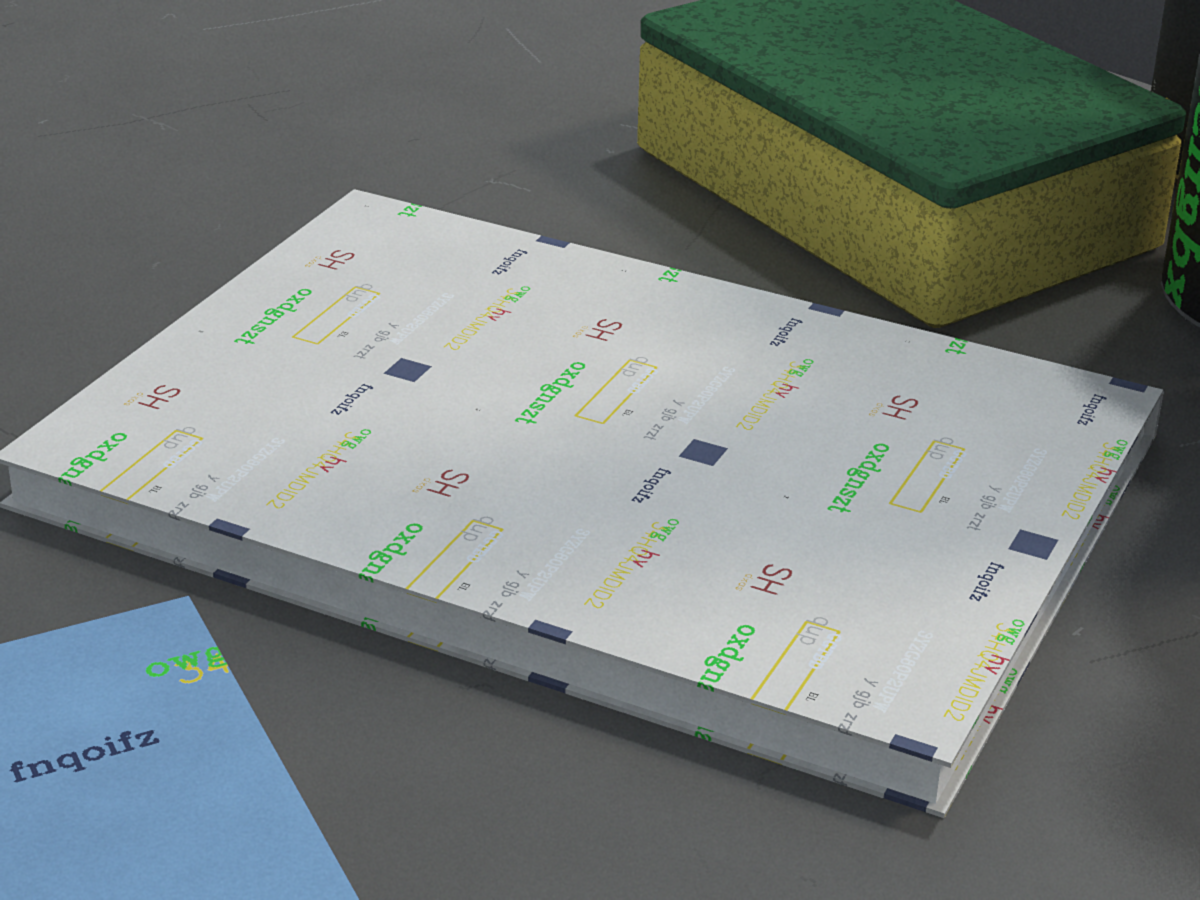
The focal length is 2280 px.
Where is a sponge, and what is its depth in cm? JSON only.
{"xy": [911, 143], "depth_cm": 48.4}
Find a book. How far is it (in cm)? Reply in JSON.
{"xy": [614, 483], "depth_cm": 41.5}
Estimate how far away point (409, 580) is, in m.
0.39
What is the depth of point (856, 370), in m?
0.45
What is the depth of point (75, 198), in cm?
53.3
